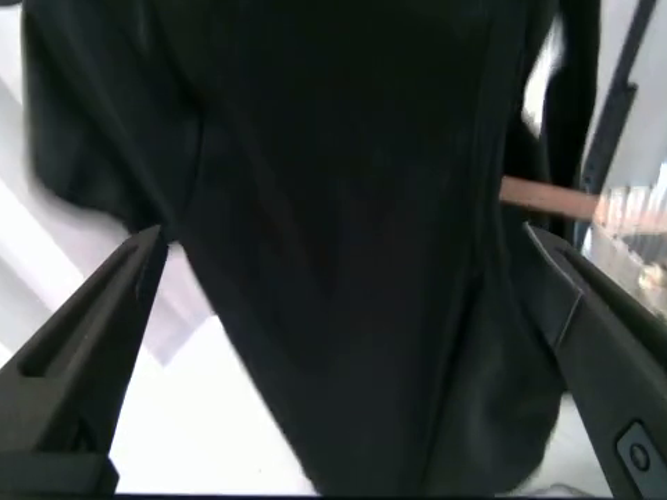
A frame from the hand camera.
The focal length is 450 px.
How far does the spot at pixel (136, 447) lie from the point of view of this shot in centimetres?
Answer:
123
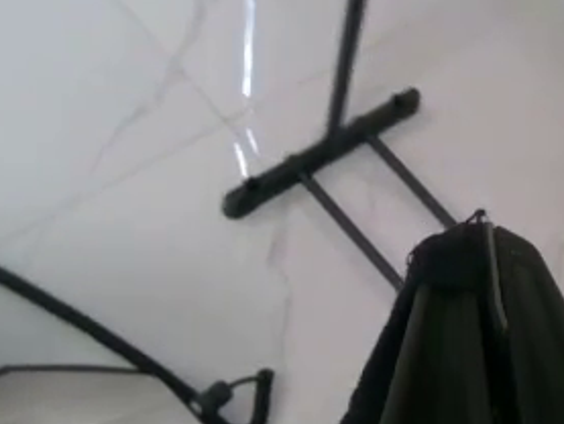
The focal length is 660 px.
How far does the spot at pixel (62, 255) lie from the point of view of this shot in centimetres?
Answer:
102
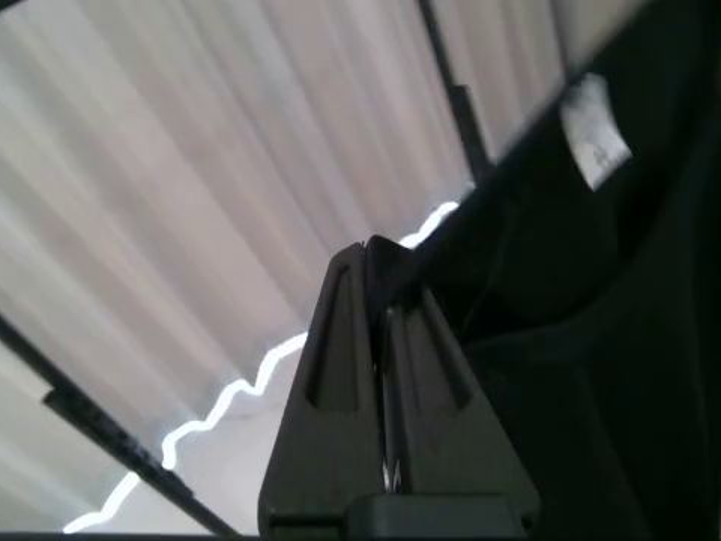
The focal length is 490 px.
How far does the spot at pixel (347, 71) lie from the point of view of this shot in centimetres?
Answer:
135
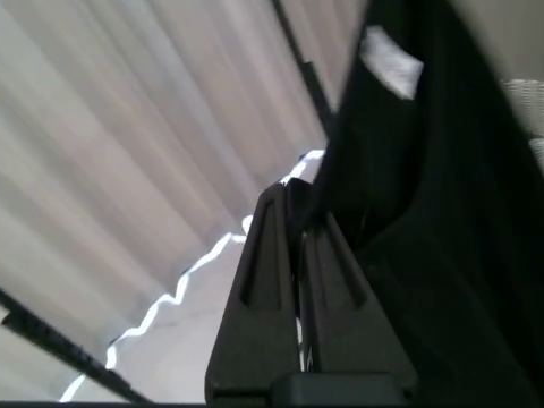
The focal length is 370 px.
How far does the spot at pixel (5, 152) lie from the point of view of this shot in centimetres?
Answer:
99
